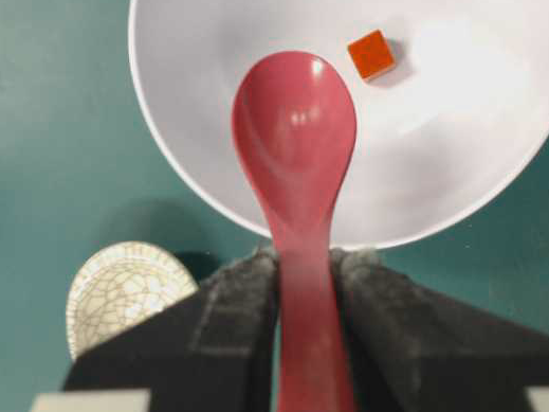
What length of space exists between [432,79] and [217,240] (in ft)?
0.380

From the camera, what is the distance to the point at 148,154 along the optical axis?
0.316 meters

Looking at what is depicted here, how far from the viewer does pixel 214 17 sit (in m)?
0.276

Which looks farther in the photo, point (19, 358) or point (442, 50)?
point (19, 358)

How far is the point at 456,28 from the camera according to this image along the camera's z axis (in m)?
0.274

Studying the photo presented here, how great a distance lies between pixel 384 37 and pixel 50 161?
16.3 cm

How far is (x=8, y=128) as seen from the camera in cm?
32.7

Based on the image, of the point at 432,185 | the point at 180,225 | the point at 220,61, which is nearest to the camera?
the point at 432,185

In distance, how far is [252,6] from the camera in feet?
0.934

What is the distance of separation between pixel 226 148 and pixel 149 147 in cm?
6.2

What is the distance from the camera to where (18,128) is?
1.070 feet

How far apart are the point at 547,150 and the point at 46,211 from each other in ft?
0.741

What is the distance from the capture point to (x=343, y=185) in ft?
0.872

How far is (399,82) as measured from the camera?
0.283m

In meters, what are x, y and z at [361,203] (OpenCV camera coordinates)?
(0.033, -0.001, 0.259)

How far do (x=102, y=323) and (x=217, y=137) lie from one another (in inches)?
4.08

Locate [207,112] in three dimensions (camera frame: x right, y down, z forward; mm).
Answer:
(-26, -36, 269)

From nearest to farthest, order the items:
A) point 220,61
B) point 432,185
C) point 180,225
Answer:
point 432,185
point 220,61
point 180,225

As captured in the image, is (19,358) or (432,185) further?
(19,358)

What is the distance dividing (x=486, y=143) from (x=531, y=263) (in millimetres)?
71

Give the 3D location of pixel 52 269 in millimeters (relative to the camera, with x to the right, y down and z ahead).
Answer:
(-106, 30, 325)

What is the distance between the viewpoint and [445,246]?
294 mm
